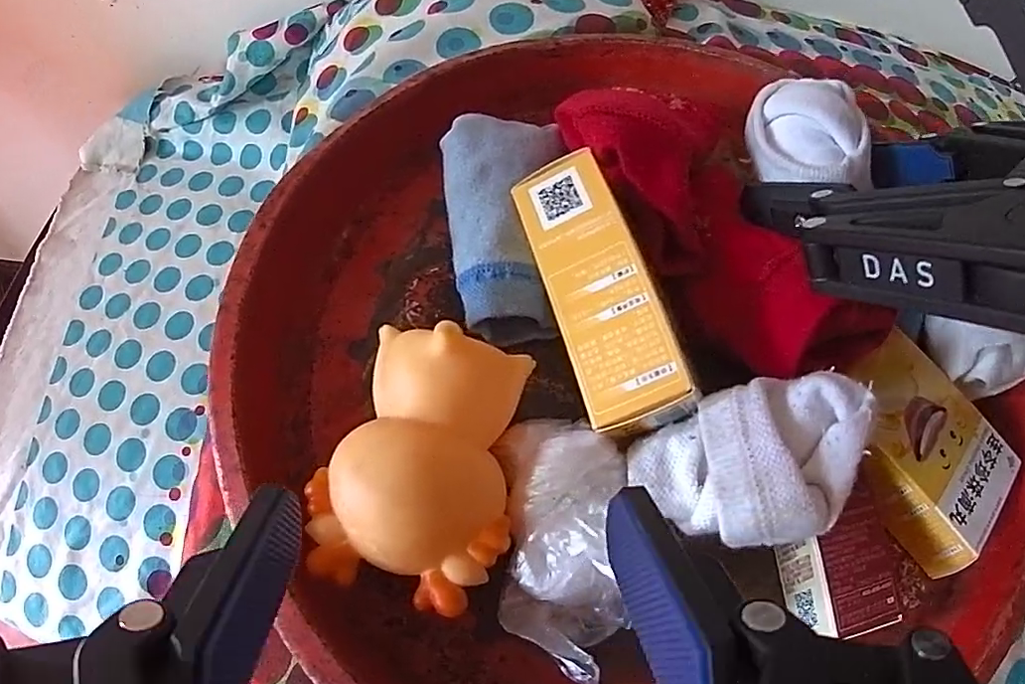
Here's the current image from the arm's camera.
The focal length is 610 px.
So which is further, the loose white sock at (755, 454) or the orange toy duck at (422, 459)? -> the orange toy duck
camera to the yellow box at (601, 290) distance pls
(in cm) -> 17.0 centimetres
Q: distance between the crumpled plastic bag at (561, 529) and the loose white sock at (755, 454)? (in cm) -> 5.5 centimetres
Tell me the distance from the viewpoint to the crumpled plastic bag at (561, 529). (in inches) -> 6.1 inches
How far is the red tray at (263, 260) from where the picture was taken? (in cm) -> 20.8 centimetres
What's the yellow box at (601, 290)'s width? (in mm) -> 31 millimetres
